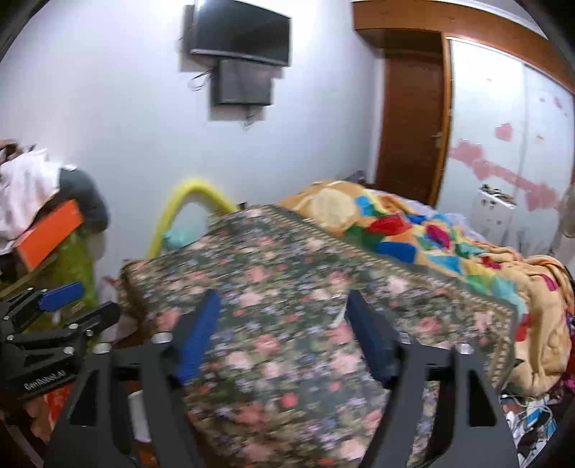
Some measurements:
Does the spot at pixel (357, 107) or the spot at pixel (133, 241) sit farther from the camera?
the spot at pixel (357, 107)
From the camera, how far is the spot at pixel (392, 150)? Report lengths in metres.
2.4 m
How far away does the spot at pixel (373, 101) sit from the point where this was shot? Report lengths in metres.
2.2 m
